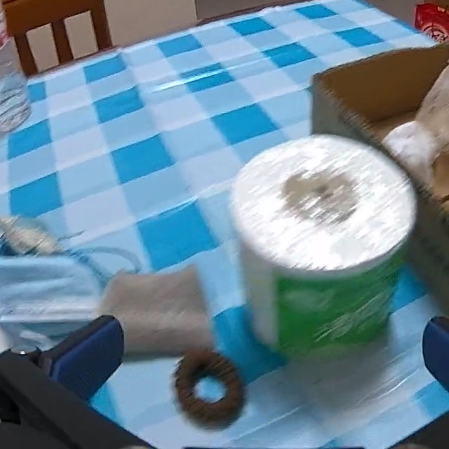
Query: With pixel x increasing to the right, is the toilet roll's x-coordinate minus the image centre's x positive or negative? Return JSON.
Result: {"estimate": "positive"}
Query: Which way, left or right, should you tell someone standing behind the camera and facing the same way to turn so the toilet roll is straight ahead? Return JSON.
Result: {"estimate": "right"}
